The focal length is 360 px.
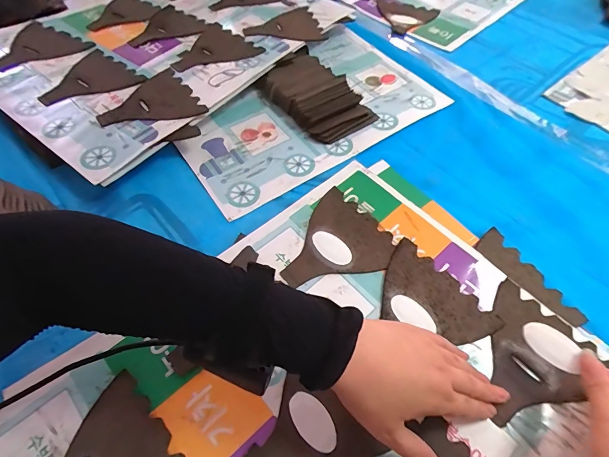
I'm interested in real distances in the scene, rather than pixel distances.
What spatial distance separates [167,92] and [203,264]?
0.341 m

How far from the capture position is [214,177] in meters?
0.452

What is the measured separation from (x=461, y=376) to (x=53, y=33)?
78.4cm

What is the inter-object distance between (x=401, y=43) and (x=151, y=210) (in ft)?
1.671

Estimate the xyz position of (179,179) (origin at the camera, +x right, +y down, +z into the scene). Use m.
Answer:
(-0.157, -0.061, 0.447)

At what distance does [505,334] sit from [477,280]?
58 mm

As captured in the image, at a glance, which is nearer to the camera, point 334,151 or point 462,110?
point 334,151

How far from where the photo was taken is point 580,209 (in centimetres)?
43.5

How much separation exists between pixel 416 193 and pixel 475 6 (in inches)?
20.38

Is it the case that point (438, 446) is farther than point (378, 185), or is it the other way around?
point (378, 185)

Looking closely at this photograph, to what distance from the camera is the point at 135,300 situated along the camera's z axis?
236mm

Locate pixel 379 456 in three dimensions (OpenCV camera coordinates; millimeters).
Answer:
(61, 185, 289)

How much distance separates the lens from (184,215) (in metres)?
0.431

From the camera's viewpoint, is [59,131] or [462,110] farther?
[462,110]

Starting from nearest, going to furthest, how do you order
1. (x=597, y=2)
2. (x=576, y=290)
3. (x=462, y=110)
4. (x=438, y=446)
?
1. (x=438, y=446)
2. (x=576, y=290)
3. (x=462, y=110)
4. (x=597, y=2)

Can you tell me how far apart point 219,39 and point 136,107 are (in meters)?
0.185

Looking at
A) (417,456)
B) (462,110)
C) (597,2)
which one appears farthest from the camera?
(597,2)

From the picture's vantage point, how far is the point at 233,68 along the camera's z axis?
52.2 cm

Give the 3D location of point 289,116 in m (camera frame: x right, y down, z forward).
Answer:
(-0.022, -0.163, 0.517)

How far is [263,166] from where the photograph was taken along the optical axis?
0.465 m

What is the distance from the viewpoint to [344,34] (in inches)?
24.97

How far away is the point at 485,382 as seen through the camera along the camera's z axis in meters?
0.305

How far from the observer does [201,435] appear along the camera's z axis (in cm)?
29.3
